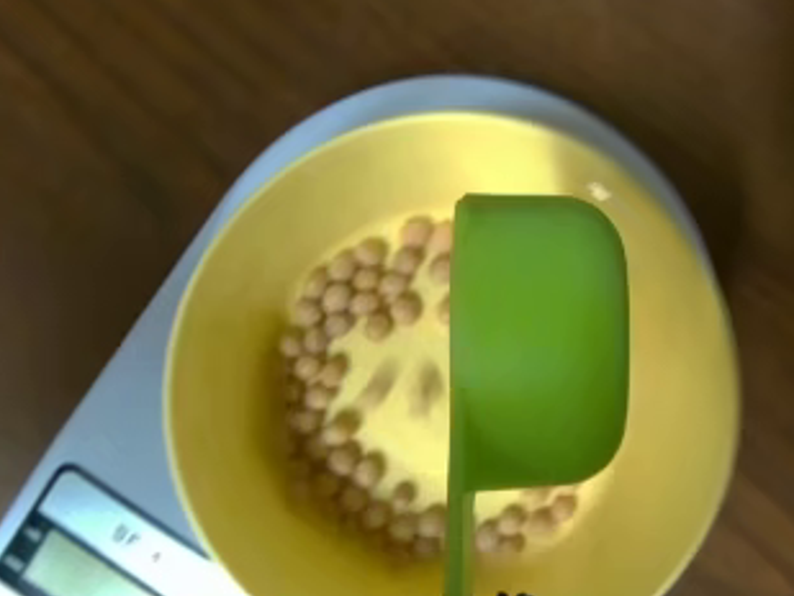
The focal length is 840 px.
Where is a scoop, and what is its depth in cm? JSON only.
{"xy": [538, 294], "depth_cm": 10.9}
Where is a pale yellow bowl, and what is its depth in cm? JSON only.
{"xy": [394, 170], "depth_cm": 18.5}
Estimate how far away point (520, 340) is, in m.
0.108
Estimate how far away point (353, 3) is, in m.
0.250
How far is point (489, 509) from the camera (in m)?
0.211
